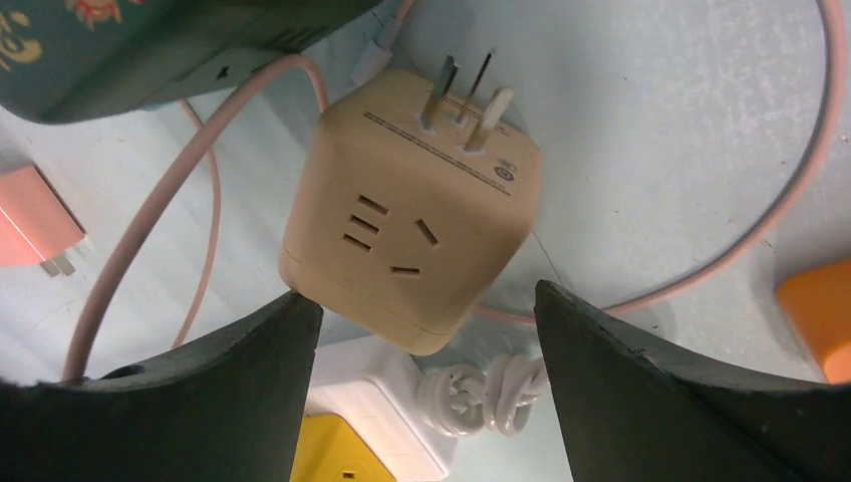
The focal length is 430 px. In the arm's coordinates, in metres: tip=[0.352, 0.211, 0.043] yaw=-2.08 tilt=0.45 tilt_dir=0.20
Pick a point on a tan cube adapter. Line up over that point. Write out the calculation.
Tan cube adapter: at (411, 216)
Going straight down, the gripper lands at: (427, 292)
Offset right in the image ≈ 0.006 m (as if seen from straight overhead; perspective puts the point's pixel left of the landing spot)
Offset up in the image ≈ 0.046 m
Image right, in the arm's axes = (cos(yaw), sin(yaw)) = (cos(-2.08), sin(-2.08)) = (-0.487, -0.873)
Image up, in the arm's axes = (-sin(yaw), cos(yaw)) = (0.873, -0.487)
Move = offset right · image right + offset up · image up = 0.006 · (-0.487, -0.873) + 0.046 · (0.873, -0.487) = (0.037, -0.028) m
New position = tip + move = (0.352, 0.211) + (0.037, -0.028) = (0.389, 0.183) m
Length of the move = √(0.037² + (-0.028)²) = 0.046 m
Lined up before the move (within 0.02 m)? 0.046 ≥ 0.02, so no
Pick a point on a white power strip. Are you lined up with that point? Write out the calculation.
White power strip: at (364, 379)
Going straight down, the gripper lands at: (427, 292)
Offset right in the image ≈ -0.029 m
Offset up in the image ≈ -0.053 m
Image right, in the arm's axes = (cos(yaw), sin(yaw)) = (cos(-2.08), sin(-2.08)) = (-0.487, -0.873)
Image up, in the arm's axes = (-sin(yaw), cos(yaw)) = (0.873, -0.487)
Move = offset right · image right + offset up · image up = -0.029 · (-0.487, -0.873) + (-0.053) · (0.873, -0.487) = (-0.032, 0.051) m
New position = tip + move = (0.352, 0.211) + (-0.032, 0.051) = (0.320, 0.262) m
Length of the move = √((-0.032)² + 0.051²) = 0.060 m
Lined up (within 0.02 m)? 0.060 ≥ 0.02, so no
